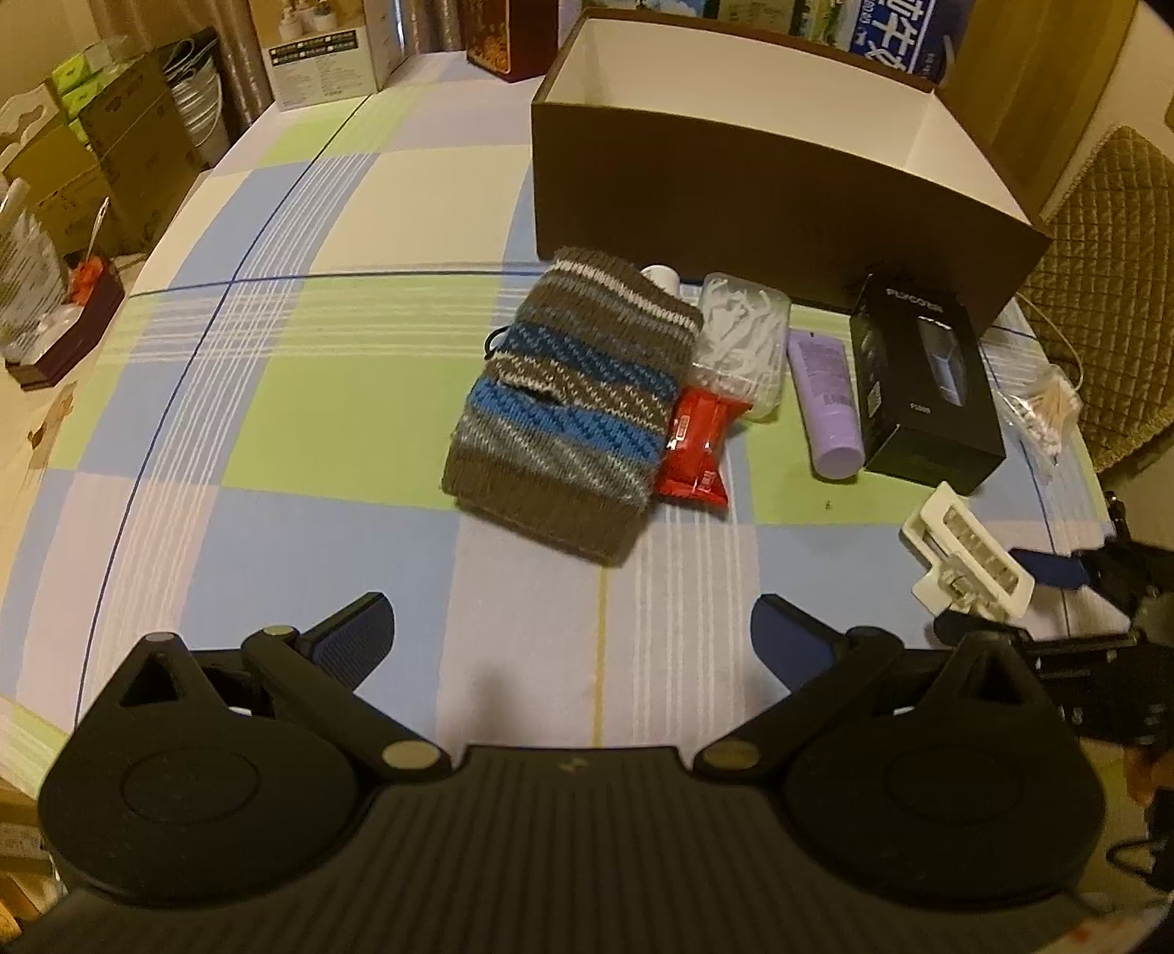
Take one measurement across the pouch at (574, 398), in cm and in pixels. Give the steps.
True span ≈ 9.0 cm
Opposite edges: (484, 364), (667, 433)
Apparent span = sqrt((667 - 484)^2 + (433 - 364)^2) = 196 px
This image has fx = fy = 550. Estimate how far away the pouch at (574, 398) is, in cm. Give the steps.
Depth = focal length * true span / apparent span = 550 * 9.0 / 196 = 25.3 cm
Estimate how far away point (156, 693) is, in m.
0.07
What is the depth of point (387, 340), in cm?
32.1
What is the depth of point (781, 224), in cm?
29.0
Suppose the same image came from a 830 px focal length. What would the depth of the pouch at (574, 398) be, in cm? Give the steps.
Depth = focal length * true span / apparent span = 830 * 9.0 / 196 = 38.1 cm
